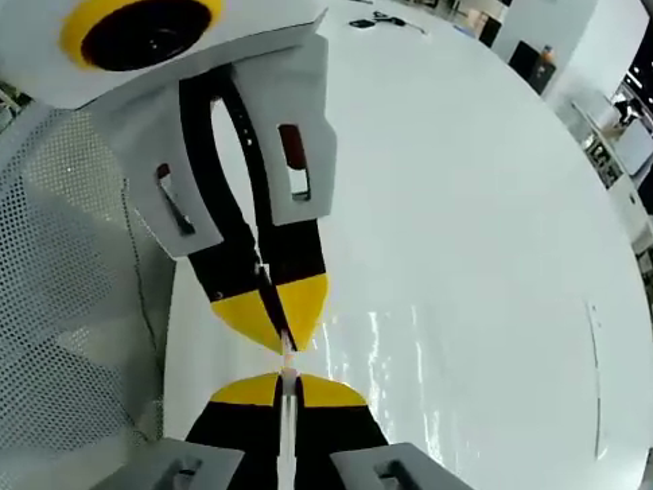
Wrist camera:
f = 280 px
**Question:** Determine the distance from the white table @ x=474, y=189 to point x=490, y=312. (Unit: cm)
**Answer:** 17.6

